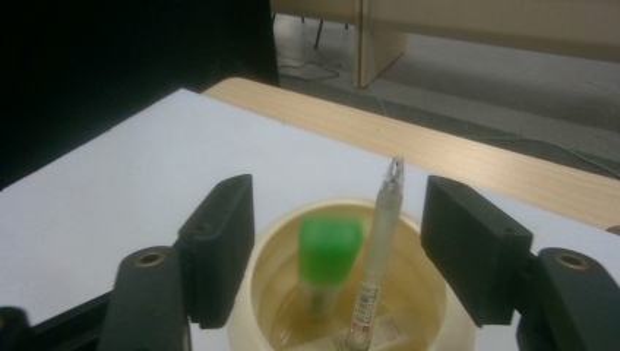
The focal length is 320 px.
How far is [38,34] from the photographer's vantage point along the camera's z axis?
1.712ft

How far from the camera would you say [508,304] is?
6.9 cm

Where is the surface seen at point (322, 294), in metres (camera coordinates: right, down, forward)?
(0.007, 0.064, 0.169)

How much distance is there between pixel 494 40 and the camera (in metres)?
1.354

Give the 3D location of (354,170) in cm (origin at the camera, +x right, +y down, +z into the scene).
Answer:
(4.6, -0.5, 32.3)

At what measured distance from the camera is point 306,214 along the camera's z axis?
158 mm

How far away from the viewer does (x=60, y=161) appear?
371 millimetres

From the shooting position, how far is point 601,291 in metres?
0.054

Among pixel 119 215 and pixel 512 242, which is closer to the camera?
pixel 512 242

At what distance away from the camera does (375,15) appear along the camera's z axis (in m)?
1.572

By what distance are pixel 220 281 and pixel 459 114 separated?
176.1cm

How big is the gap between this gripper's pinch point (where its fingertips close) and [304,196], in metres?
0.189

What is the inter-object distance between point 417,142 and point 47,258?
386 millimetres

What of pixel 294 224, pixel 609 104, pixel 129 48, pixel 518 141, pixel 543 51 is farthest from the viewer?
pixel 609 104

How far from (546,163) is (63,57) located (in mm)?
749

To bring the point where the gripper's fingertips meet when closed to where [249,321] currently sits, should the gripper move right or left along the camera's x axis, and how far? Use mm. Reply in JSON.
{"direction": "left", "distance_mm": 32}

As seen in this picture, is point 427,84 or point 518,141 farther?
point 427,84

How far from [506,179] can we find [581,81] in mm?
2015

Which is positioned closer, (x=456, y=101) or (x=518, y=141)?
(x=518, y=141)

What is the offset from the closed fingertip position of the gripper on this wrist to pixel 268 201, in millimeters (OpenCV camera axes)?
(-48, 18, 189)

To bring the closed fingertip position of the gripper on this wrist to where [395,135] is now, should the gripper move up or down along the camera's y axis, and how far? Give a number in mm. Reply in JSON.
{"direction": "up", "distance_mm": 56}

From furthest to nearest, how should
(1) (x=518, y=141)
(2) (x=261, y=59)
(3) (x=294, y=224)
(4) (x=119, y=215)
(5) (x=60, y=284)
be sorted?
(1) (x=518, y=141)
(2) (x=261, y=59)
(4) (x=119, y=215)
(5) (x=60, y=284)
(3) (x=294, y=224)

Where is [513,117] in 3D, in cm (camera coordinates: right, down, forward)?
(101.4, -28.6, 156.5)

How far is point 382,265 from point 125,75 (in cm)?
71.2

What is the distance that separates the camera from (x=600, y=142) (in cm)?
138.5

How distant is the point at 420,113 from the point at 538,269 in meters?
1.702

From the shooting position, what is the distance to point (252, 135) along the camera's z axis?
1.251 ft
